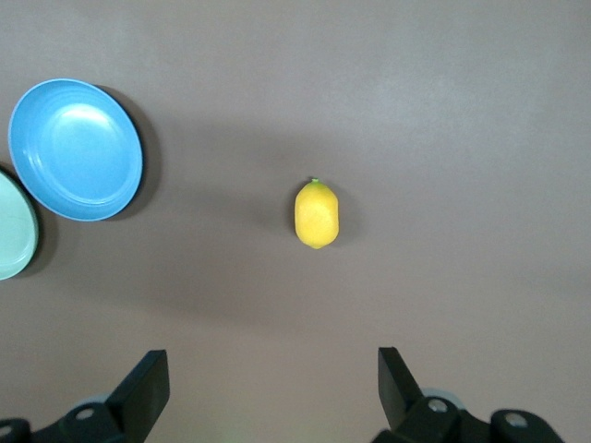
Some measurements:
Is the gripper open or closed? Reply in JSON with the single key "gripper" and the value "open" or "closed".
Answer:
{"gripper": "open"}
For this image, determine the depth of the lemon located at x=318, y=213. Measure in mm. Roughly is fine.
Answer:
446 mm
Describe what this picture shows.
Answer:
A yellow lemon sits on a plain grey surface with a blue plate and part of a pale green dish to its left, and two black gripper fingers show at the bottom.
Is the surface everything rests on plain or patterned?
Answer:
Plain, smooth grey
